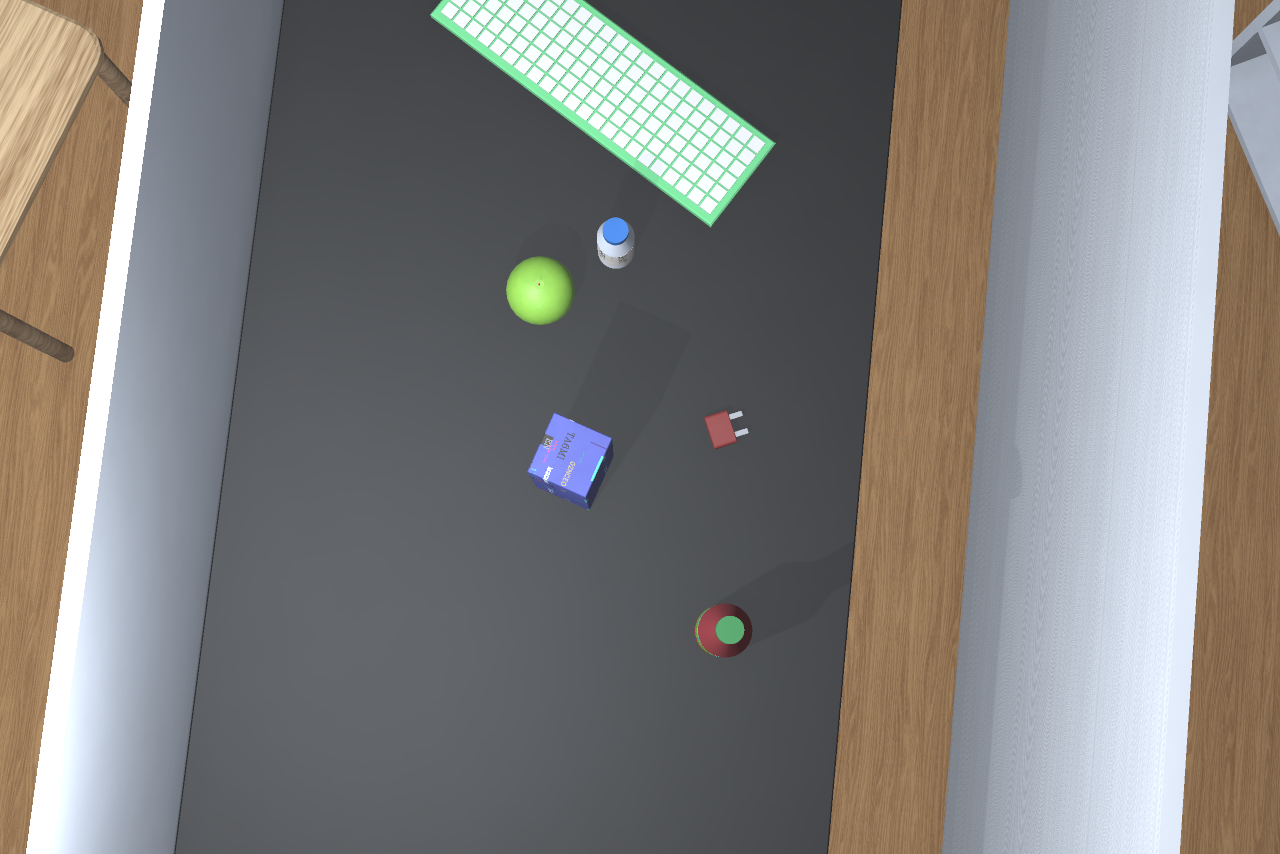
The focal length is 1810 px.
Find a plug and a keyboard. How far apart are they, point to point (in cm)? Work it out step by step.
Plug: at (723, 428), depth ≈ 216.9 cm
Keyboard: at (617, 95), depth ≈ 221.2 cm
Difference in the image plane ≈ 42.6 cm
Depth difference = 221.2 − 216.9 = 4.3 cm
Distance = √(difference in the image plane² + depth difference²) = √(42.6² + 4.3²) = 42.8 cm
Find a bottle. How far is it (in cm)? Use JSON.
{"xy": [615, 243], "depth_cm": 209.7}
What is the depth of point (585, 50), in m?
2.22
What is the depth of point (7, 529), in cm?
284.1
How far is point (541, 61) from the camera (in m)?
2.22
